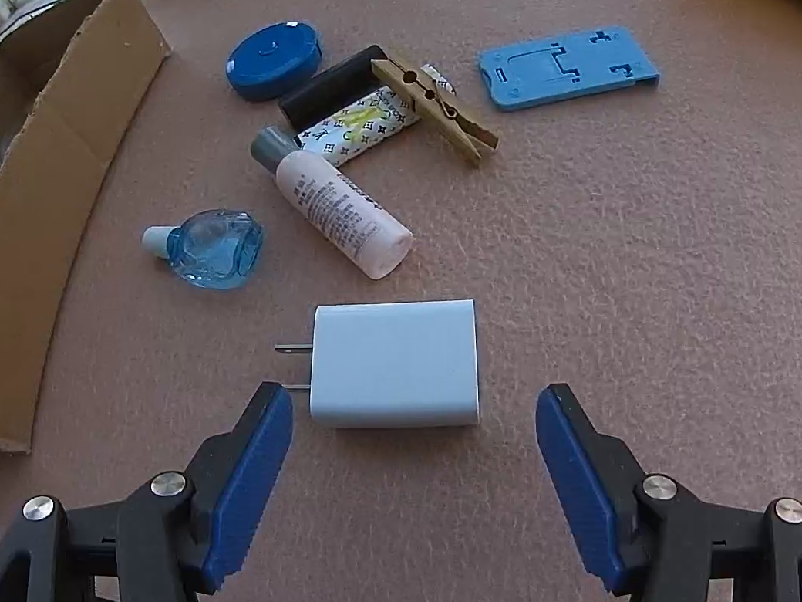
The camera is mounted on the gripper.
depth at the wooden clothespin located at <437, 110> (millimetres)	172
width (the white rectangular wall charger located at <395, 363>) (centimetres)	4.7
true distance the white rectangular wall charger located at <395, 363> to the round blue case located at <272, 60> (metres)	0.163
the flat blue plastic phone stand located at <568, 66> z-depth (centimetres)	18.7
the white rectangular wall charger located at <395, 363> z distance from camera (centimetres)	12.7
